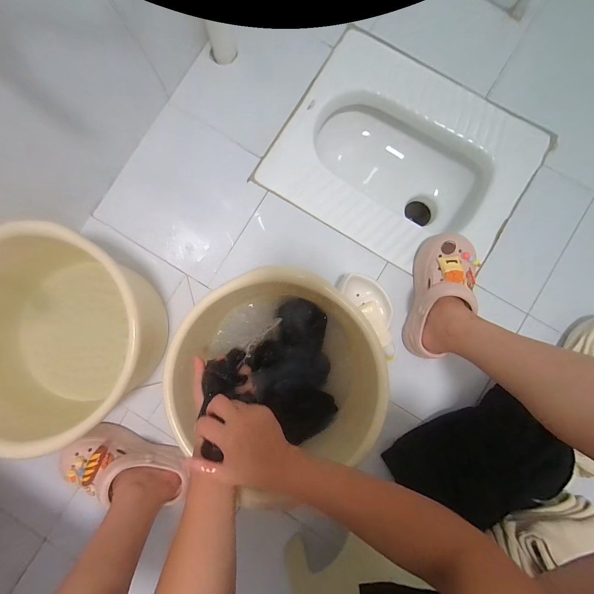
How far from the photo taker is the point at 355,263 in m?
0.61

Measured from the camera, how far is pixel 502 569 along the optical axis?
0.24 metres

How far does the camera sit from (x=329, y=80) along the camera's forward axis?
0.62 metres

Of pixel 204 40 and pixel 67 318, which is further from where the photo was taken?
pixel 204 40

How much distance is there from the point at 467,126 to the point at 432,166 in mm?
99

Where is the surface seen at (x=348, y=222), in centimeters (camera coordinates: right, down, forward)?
(11.2, -16.5, 61.6)

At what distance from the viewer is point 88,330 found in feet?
1.80

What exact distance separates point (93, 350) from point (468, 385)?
745mm

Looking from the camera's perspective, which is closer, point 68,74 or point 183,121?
point 68,74

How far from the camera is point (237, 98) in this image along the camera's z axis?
686 millimetres

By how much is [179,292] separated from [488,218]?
690mm

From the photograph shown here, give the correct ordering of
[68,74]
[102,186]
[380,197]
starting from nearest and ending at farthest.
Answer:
[68,74], [102,186], [380,197]

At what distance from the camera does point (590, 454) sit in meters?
0.29

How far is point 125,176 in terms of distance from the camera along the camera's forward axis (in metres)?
0.63

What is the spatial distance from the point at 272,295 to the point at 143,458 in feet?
1.26

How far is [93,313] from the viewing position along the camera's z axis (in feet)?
1.81

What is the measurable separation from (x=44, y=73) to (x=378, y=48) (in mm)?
617

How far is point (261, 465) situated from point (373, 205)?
52.7 centimetres

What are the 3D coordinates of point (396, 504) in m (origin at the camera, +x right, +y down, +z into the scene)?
(0.104, 0.216, 0.293)

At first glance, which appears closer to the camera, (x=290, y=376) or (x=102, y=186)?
(x=290, y=376)

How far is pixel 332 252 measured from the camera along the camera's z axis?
0.61 meters

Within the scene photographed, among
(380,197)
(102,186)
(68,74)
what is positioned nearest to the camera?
(68,74)

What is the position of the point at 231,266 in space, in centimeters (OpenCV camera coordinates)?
(-14.3, -6.7, 61.2)
